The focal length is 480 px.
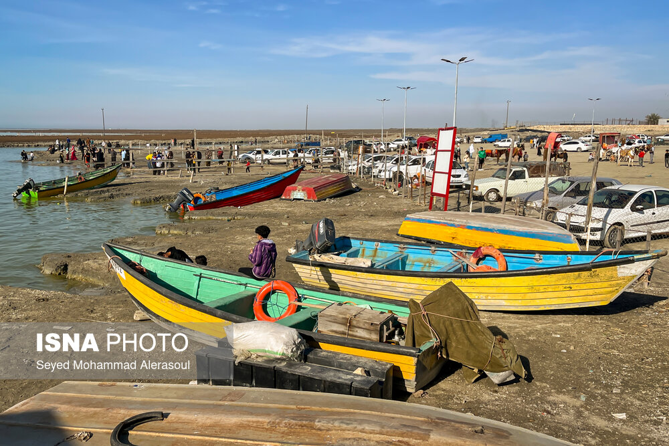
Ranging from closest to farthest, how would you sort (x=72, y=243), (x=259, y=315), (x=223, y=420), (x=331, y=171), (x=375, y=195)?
(x=223, y=420), (x=259, y=315), (x=72, y=243), (x=375, y=195), (x=331, y=171)

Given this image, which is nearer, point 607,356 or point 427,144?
point 607,356

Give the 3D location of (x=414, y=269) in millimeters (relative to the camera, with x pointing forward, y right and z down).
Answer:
(10906, 1833, 1074)

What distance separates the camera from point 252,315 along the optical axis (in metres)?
8.62

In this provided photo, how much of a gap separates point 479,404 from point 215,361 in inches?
134

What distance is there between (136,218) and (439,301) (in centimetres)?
1812

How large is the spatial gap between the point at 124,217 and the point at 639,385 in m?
20.8

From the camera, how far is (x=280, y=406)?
15.1 ft

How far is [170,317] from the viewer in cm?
830

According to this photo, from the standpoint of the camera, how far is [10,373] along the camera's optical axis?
289 inches

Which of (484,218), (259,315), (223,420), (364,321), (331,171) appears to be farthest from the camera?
(331,171)

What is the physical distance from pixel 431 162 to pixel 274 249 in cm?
1920

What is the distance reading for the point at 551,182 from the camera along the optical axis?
18.0m

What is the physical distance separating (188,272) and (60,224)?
568 inches

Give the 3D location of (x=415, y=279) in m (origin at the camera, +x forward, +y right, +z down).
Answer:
(9.09, 1.54, 1.09)

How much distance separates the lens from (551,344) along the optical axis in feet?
25.3

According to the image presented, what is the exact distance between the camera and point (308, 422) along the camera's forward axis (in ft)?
13.9

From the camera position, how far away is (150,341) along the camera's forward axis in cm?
841

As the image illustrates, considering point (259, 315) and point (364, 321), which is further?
point (259, 315)

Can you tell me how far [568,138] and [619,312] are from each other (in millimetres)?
55632

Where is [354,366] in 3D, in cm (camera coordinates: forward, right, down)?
(596, 26, 180)

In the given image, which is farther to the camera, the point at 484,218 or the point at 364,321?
the point at 484,218

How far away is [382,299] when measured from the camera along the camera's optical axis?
7.46 metres
